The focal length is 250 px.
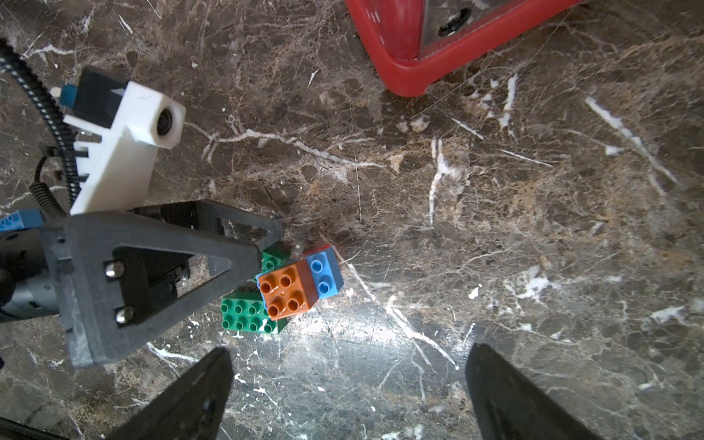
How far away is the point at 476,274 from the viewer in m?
0.218

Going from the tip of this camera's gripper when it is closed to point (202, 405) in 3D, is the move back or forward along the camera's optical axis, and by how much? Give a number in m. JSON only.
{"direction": "back", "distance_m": 0.018}

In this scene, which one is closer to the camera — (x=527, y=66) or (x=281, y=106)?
(x=527, y=66)

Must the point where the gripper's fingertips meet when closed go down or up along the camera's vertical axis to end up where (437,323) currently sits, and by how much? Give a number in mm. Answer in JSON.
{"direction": "down", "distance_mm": 41}

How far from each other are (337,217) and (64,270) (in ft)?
0.583

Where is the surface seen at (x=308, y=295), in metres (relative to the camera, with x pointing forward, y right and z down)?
(0.176, -0.030, 0.051)

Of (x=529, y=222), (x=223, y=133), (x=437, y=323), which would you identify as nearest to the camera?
(x=529, y=222)

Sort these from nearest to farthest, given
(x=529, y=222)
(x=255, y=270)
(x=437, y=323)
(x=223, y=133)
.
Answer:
(x=255, y=270), (x=529, y=222), (x=437, y=323), (x=223, y=133)

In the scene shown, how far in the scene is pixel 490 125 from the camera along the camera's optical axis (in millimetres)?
207

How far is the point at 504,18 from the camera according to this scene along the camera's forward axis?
0.162 meters

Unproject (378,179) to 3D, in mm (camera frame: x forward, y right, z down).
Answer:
(231, 26, -35)

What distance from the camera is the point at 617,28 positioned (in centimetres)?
18.3

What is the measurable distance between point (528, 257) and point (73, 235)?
291mm

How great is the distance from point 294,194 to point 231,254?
0.405 feet

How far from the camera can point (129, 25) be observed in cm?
28.0

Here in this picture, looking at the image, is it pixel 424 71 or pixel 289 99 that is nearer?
pixel 424 71

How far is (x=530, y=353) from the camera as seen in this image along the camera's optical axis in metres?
0.214

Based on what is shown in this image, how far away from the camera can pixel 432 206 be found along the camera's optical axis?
8.75 inches

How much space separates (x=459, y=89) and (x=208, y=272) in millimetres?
310

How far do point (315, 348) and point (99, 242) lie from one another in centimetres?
20.3

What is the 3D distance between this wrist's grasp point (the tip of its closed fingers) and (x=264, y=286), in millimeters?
103

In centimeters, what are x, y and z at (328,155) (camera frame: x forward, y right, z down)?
(24.0, -2.2, -5.8)

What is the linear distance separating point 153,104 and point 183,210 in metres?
0.081

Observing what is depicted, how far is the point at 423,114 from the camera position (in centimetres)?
21.8

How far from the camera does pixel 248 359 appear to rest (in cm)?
27.9

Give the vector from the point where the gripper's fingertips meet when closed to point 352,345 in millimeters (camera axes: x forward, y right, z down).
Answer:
(155, 1, 70)

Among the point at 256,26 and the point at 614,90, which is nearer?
the point at 614,90
